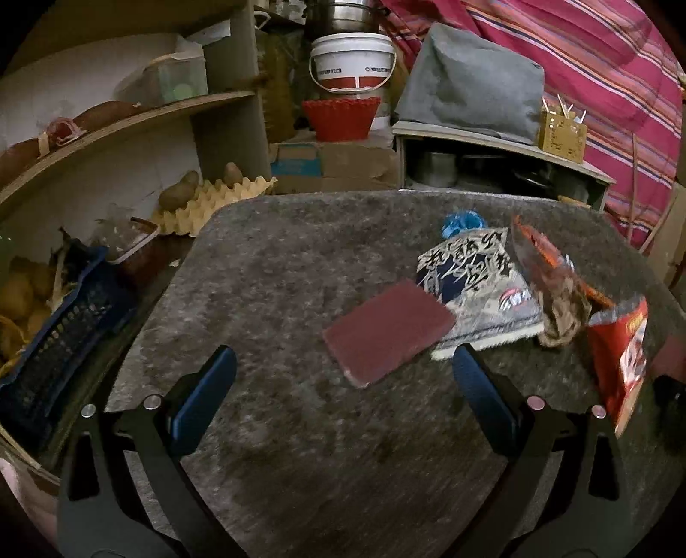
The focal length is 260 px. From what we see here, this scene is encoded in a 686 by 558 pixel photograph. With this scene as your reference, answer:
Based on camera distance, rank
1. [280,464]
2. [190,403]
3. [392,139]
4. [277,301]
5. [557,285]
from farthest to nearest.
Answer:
[392,139], [277,301], [557,285], [280,464], [190,403]

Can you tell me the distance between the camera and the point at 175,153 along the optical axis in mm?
607

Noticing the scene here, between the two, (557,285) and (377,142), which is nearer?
(557,285)

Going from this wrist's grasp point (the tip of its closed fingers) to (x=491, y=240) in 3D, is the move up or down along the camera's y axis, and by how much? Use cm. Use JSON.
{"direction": "up", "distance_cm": 6.3}

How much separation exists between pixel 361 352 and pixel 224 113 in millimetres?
743

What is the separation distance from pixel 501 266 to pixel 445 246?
0.196ft

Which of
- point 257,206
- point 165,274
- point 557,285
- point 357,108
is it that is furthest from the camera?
point 357,108

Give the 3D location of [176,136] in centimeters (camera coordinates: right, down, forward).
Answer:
(-49.3, -40.7, 59.0)

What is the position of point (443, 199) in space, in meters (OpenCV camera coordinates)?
(0.145, -0.107, 0.351)

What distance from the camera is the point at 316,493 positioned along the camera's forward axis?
0.354ft

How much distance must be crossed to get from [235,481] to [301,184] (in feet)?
2.308

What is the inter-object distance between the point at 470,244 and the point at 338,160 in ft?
1.708

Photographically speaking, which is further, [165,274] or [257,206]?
[165,274]

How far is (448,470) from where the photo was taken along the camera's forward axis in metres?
0.112

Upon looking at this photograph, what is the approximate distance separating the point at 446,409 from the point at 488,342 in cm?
5.5

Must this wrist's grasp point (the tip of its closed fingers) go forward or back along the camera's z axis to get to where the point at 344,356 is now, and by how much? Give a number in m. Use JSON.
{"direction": "forward", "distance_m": 0.042}

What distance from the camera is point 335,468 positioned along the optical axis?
0.395 feet

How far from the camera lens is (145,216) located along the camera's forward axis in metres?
0.554

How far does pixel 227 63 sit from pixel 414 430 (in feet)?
2.703

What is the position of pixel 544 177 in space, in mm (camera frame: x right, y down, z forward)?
(725, -349, 701)

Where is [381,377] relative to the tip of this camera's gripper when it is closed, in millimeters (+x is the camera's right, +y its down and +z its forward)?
(25, 32, 31)

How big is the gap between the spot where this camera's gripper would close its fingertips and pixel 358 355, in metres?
0.046

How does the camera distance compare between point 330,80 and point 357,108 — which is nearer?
point 357,108

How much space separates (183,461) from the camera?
114 millimetres

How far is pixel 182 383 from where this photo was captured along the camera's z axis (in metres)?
0.075

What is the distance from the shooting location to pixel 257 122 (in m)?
0.596

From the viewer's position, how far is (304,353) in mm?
186
